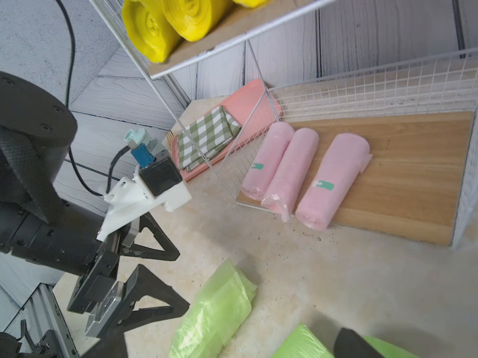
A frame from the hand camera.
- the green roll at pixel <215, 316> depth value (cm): 26.7
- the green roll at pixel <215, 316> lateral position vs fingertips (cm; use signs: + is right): -2.2
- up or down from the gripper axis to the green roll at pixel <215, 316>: down
